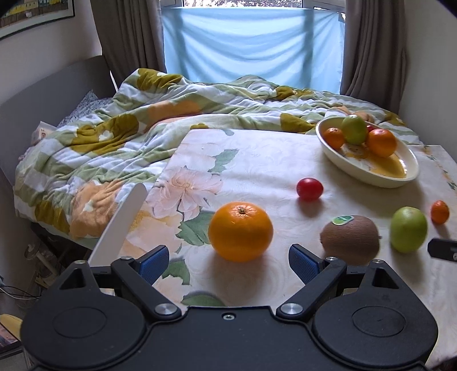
After img = np.fliplr(img), which side of the white slat at pixel (118,228) is the big orange at pixel (240,232) on, right or left? Format: JSON
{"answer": "left"}
Would pushing the white slat at pixel (118,228) away from the big orange at pixel (240,232) send it rightward in this image? Format: JSON
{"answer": "no"}
